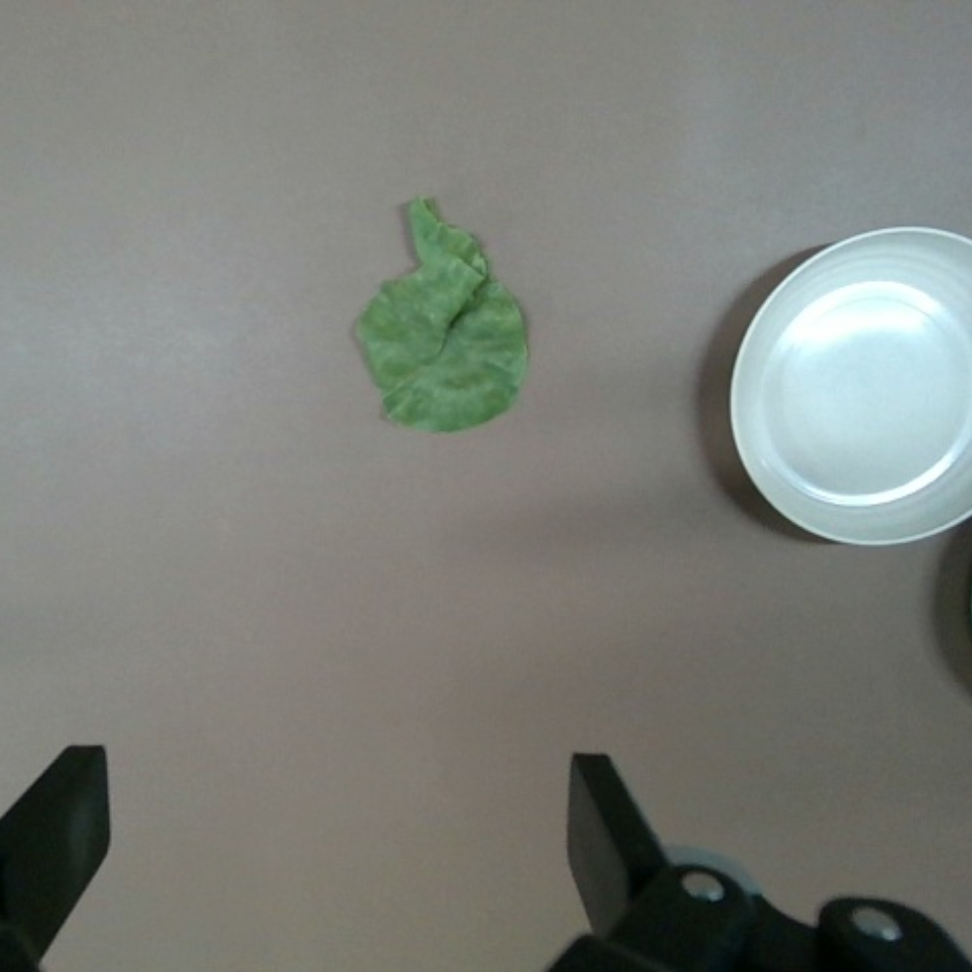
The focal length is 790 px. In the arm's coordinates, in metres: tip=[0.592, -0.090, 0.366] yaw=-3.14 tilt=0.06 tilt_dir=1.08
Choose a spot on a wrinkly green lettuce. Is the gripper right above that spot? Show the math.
Wrinkly green lettuce: pixel (446, 335)
Going straight down, the gripper lands at: (389, 510)
Offset right in the picture ≈ 0.038 m
Offset up in the picture ≈ 0.116 m
Picture right, in the arm's axes = (cos(yaw), sin(yaw)) = (cos(-3.14), sin(-3.14)) = (-1.000, -0.002)
Picture up, in the arm's axes = (-sin(yaw), cos(yaw)) = (0.002, -1.000)
Move = offset right × picture right + offset up × picture up = 0.038 × (-1.000, -0.002) + 0.116 × (0.002, -1.000) = (-0.038, -0.116) m
Target = tip + move = (0.592, -0.090) + (-0.038, -0.116) = (0.554, -0.206) m
Length of the move = √((-0.038)² + (-0.116)²) = 0.122 m
Lined up (within 0.02 m)? 0.122 ≥ 0.02, so no
